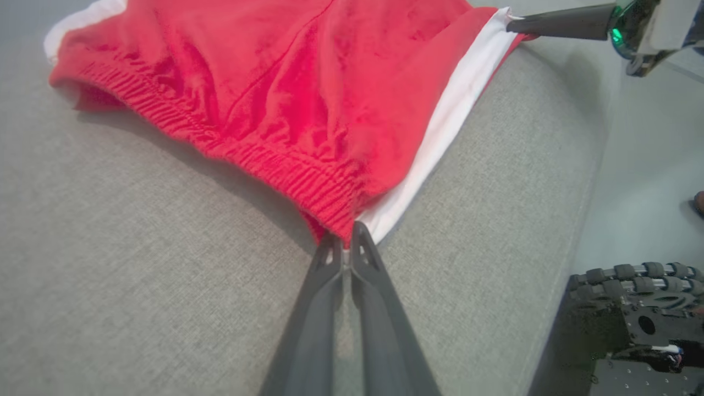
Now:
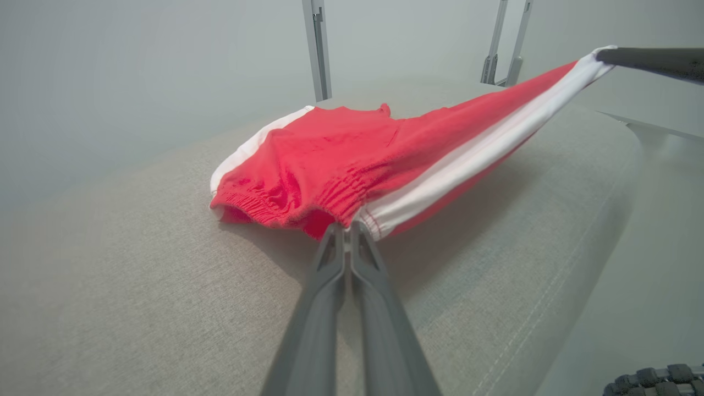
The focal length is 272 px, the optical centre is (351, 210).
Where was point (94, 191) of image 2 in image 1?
out of view
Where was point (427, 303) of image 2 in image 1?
[475, 264]
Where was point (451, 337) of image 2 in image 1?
[508, 302]
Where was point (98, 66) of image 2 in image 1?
out of view
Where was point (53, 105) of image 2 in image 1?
out of view
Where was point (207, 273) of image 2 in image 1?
[128, 265]
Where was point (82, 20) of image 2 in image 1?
out of view
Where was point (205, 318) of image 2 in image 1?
[149, 347]
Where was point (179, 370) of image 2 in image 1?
out of view
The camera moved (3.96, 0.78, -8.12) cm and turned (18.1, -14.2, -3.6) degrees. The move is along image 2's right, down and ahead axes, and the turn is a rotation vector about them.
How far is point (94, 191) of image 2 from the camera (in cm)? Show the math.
In image 1: out of view, so can't triangulate
Depth by eye ~ 30.4 cm
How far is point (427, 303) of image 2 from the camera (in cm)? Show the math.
In image 1: (475, 264)
Lens distortion: small
Corrected for the turn = (475, 264) rotated by (-18.1, 14.2, 3.6) degrees = (589, 397)
Parallax in x = 589 - 427 = 162 px
Pixels from centre = 589 - 351 = 238 px
Depth = (focal length * move right - pixels from centre * move ahead) / parallax = (272 * 3.96 - 238 * (-8.12)) / 162 = (1077.12 - (-1932.56)) / 162 = 3009.68 / 162 = 18.6 cm
